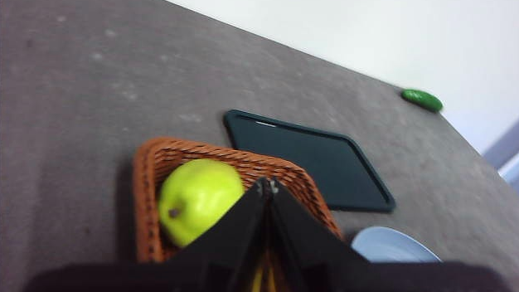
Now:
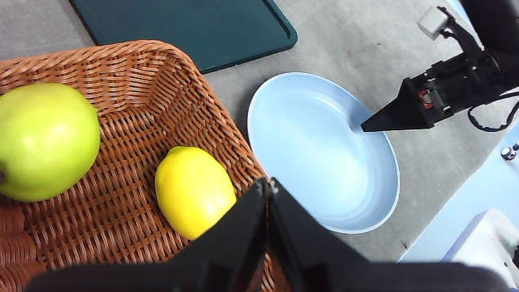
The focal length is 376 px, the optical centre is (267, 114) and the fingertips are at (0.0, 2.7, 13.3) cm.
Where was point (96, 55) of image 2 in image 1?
[249, 159]
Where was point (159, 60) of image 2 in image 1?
[290, 178]
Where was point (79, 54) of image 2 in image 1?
[240, 154]
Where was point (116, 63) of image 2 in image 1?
[259, 169]
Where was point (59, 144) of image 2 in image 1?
[219, 203]
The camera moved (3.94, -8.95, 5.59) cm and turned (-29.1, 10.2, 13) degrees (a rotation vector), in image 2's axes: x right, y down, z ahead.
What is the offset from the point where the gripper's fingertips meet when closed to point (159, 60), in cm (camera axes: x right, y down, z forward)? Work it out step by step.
In image 1: (290, 178)
Lens distortion: small
Corrected for the turn = (290, 178) rotated by (29.1, -10.2, -13) degrees = (213, -17)
Disparity in y = -17 - 60 = -77 px
Pixels from centre = -17 - 114 = -131 px
Depth = (focal length · move down - pixels from centre · move ahead) / disparity = (376 · (-8.95) - (-131) · 5.59) / (-77) = (-3365.2 - (-732.29)) / (-77) = -2632.91 / (-77) = 34.2 cm
Right of the camera = (x - centre x) · depth / focal length = (159 - 267) · 34.2 / 376 = -9.8 cm
Down from the camera = (y - centre y) · depth / focal length = (60 - 114) · 34.2 / 376 = -4.9 cm
From the fingertips = (right, down, depth) - fingertips = (-9.8, -4.9, 34.2) - (0.0, 2.7, 13.3) = (-9.8, -7.6, 20.9) cm
Between the fingers? no
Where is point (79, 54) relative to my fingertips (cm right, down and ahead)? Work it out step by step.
In image 1: (240, 154)
Lens distortion: small
Corrected for the turn = (240, 154) rotated by (29.1, -10.2, -13) degrees = (153, -32)
Disparity in y = -32 - 54 = -86 px
Pixels from centre = -32 - 114 = -146 px
Depth = (focal length · move down - pixels from centre · move ahead) / disparity = (376 · (-8.95) - (-146) · 5.59) / (-86) = (-3365.2 - (-816.14)) / (-86) = -2549.06 / (-86) = 29.6 cm
Right of the camera = (x - centre x) · depth / focal length = (79 - 267) · 29.6 / 376 = -14.8 cm
Down from the camera = (y - centre y) · depth / focal length = (54 - 114) · 29.6 / 376 = -4.7 cm
From the fingertips = (right, down, depth) - fingertips = (-14.8, -4.7, 29.6) - (0.0, 2.7, 13.3) = (-14.8, -7.4, 16.3) cm
Between the fingers? no
